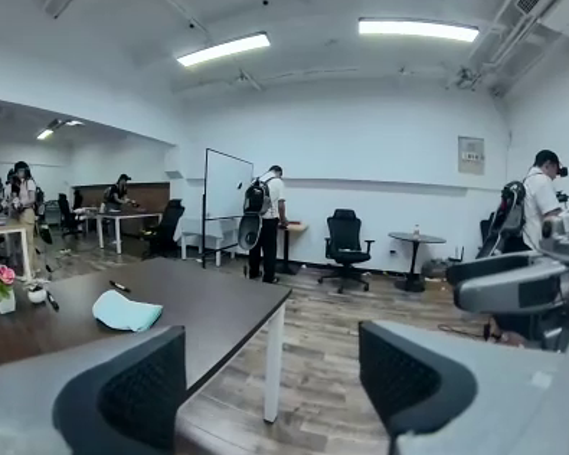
What's the length of the vector from point column 342, row 65 to the small teal pouch seen at column 128, row 310? (Unit: feet)
approx 11.5 ft
Please identify which of point column 274, row 219 and the small teal pouch seen at column 128, row 310 is nearest the camera.
Closer: the small teal pouch seen at column 128, row 310
How far is point column 244, row 107 to point column 139, row 210? (Unit: feet)
I get 9.6 ft.
How far from the camera would you say point column 303, row 285 is? (Unit: feet)
The depth is 9.0 ft.
Compare the depth of point column 127, row 305 and point column 342, row 65. Which is farther?
Point column 342, row 65 is further.
Distance from point column 303, row 285 to point column 127, row 305? (Unit: feet)
Around 7.8 ft.
whats closer to the camera point column 139, row 210 or point column 218, row 248
That's point column 218, row 248.
Quick one: depth of point column 244, row 107? (Unit: feet)
That's 11.1 ft.
